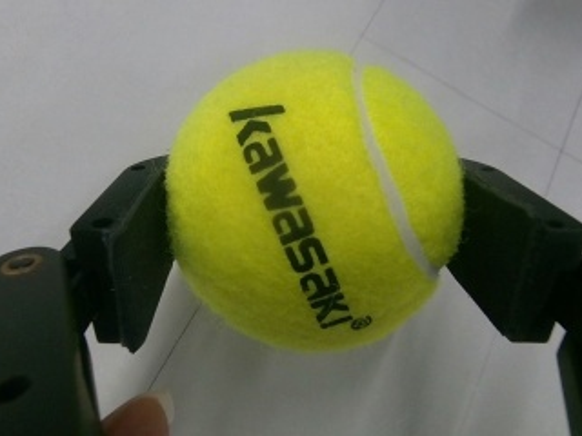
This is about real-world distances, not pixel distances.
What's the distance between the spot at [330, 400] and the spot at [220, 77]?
About 116 mm, straight-line.

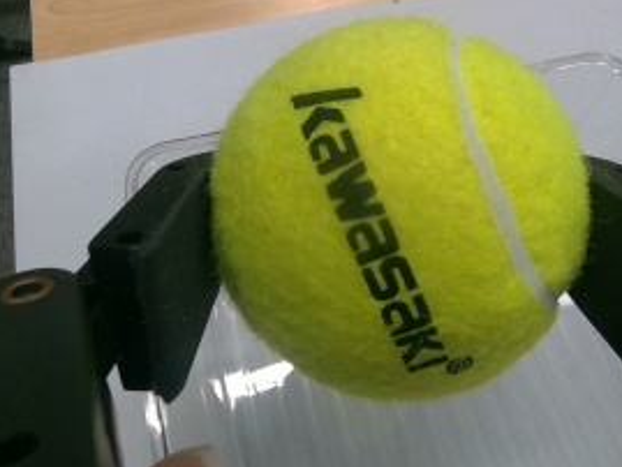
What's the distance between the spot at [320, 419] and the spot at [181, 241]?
About 116 mm, straight-line.

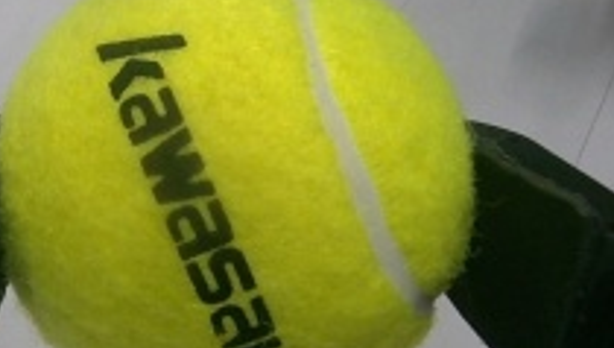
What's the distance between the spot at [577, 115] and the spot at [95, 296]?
About 262 mm, straight-line.

